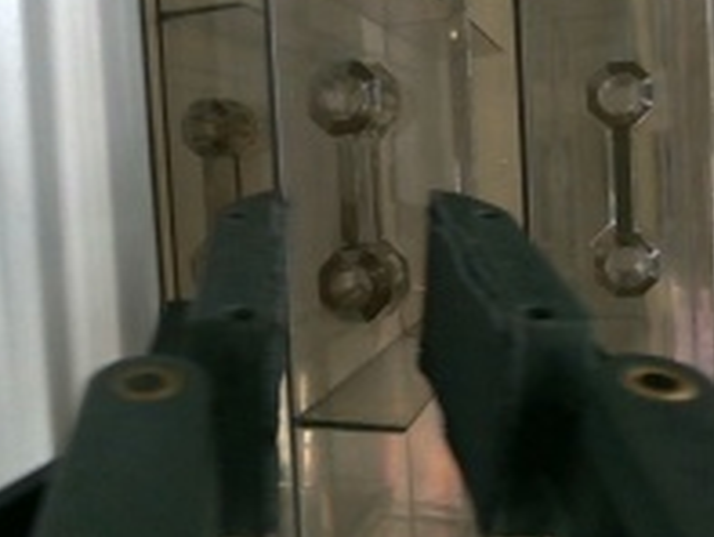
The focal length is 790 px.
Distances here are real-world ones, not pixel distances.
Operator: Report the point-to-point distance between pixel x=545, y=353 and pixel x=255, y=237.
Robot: Straight line: 3.5 cm.
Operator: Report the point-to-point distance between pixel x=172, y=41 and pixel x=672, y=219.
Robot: Straight line: 9.4 cm.
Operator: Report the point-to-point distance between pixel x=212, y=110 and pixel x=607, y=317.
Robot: Straight line: 7.7 cm.
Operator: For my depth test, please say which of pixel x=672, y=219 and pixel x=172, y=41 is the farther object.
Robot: I think pixel x=172, y=41.
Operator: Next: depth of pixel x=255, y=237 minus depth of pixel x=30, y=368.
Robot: Close to -3.1 cm.
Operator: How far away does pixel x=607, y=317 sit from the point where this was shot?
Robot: Close to 12.6 cm.
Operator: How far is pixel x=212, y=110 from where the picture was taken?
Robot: 14.3 cm from the camera.
